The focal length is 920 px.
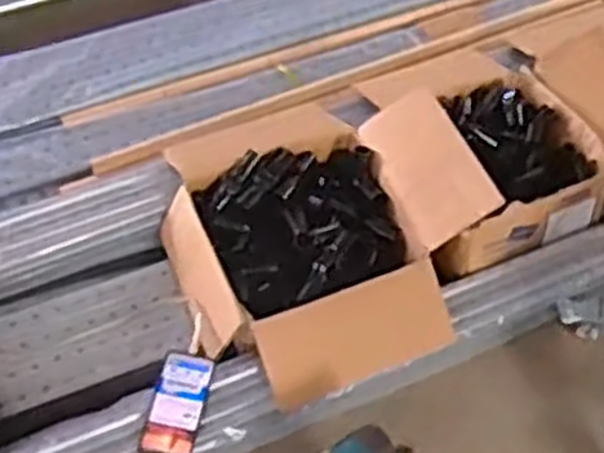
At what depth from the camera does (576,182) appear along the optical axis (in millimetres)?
1517

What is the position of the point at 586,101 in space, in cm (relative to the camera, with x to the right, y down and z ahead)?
(51.4, -22.7, 164.4)

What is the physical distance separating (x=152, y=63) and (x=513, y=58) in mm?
690

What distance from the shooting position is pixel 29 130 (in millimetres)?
1651

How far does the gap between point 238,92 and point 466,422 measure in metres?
0.728

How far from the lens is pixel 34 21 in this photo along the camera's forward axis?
1.868 meters

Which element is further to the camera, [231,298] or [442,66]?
[442,66]

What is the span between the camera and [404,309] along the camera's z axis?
1363 mm

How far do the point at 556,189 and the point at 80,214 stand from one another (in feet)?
2.544

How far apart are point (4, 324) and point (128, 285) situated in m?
0.201

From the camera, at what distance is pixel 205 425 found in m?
1.311

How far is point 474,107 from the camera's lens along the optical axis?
1626 millimetres

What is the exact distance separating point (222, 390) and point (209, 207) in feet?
0.962

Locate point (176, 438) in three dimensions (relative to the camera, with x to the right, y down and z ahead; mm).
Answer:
(-175, 294, 1289)

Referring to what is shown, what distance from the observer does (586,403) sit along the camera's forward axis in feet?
5.080

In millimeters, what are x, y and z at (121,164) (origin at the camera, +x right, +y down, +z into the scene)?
(-314, -109, 1599)

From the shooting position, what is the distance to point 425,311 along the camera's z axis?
1367mm

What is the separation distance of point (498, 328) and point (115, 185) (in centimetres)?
67.5

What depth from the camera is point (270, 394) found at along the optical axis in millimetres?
1345

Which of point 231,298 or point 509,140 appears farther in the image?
point 509,140

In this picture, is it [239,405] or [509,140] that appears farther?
[509,140]
